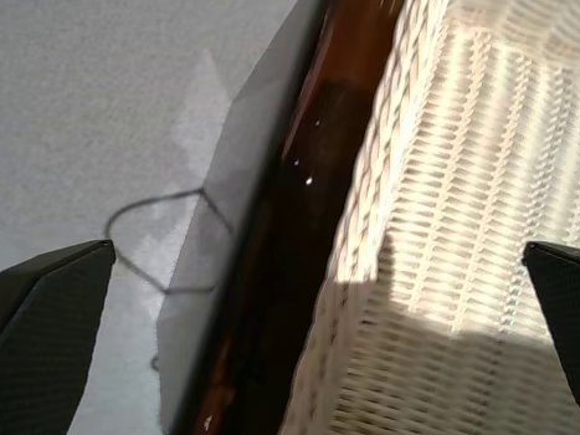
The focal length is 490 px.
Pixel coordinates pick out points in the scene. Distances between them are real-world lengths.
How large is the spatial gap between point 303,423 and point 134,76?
0.466 meters

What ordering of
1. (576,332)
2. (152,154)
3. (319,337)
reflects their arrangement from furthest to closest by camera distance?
(152,154)
(319,337)
(576,332)

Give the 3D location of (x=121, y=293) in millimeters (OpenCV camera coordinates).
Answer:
(-195, 88, 554)

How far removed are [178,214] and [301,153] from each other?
0.334 m

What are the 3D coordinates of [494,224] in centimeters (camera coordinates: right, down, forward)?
(9.1, 0.3, 22.2)

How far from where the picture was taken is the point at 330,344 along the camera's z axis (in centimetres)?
16.7

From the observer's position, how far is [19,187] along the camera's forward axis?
20.12 inches

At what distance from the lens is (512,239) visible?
0.225 m

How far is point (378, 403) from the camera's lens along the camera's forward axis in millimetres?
215

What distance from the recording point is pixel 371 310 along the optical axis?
21.7 cm

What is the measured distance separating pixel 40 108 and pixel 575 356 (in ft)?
1.830

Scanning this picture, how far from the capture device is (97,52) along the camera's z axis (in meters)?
0.530

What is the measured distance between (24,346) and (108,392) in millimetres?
537

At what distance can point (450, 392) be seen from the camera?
0.220 metres

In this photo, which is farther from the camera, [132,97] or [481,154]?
[132,97]

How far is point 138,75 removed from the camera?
53.1 centimetres

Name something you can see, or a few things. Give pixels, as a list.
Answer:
- dark glossy board (293, 233)

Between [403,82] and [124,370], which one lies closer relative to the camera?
[403,82]
